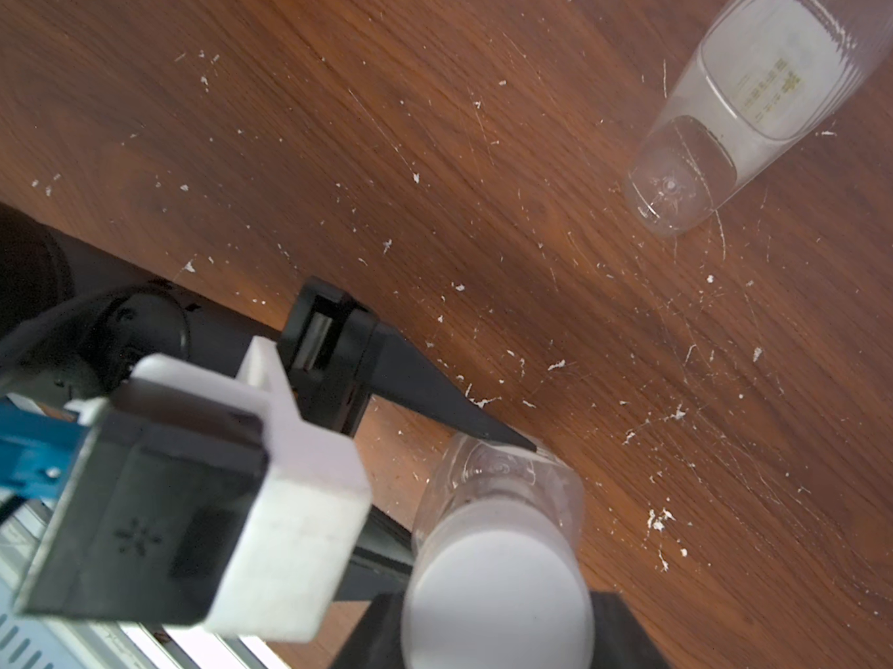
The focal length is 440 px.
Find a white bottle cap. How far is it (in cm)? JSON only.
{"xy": [497, 625], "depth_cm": 8.4}
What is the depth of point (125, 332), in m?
0.15
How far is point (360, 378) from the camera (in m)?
0.16
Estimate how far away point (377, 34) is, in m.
0.33
